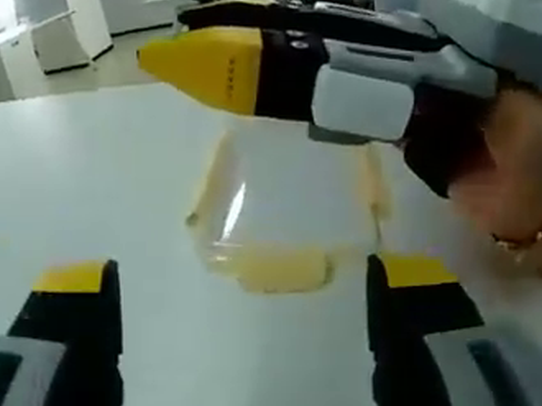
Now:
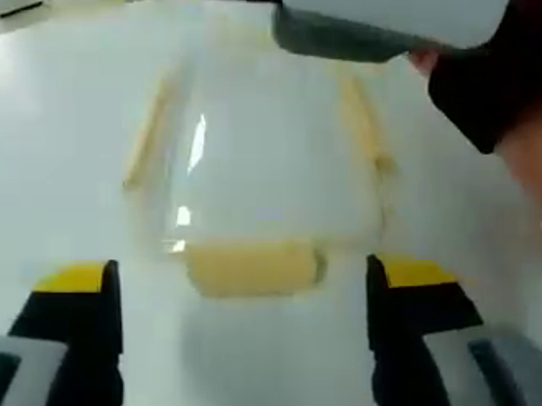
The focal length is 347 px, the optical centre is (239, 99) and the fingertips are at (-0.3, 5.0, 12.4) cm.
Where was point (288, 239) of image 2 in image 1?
[306, 253]
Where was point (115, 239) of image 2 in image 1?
[167, 254]
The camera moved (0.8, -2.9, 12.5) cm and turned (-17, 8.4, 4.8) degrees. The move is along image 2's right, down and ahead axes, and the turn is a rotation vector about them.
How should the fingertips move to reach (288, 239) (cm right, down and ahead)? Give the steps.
Match in image 1: (306, 253)
Lens distortion: too large to triangulate
Depth by eye ≈ 15.8 cm
Right of the camera ≈ 2.4 cm
Down from the camera ≈ 6.8 cm
From the fingertips = (right, down, depth) - fingertips = (2.4, 6.8, 15.8) - (-0.3, 5.0, 12.4) = (2.7, 1.8, 3.4) cm
Is that point where the fingertips would close? no
